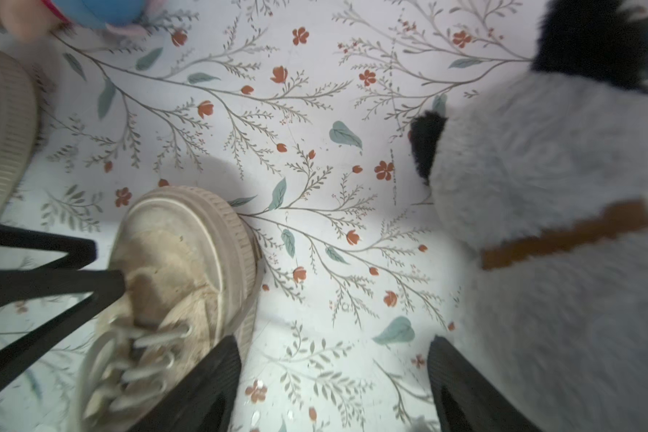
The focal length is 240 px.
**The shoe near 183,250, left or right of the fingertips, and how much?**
103 millimeters to the left

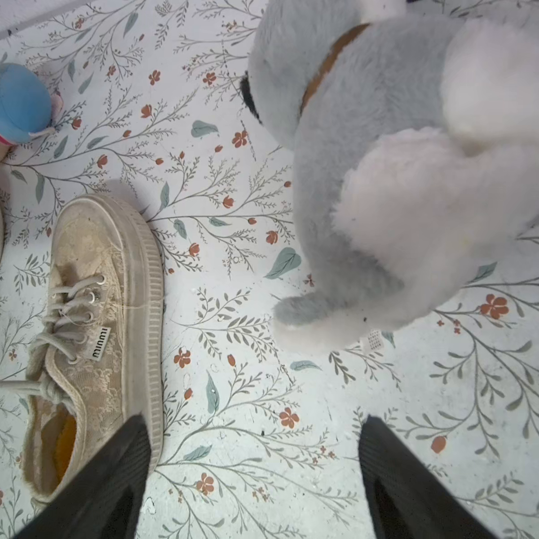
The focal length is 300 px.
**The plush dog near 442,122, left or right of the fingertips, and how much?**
85 millimeters to the right

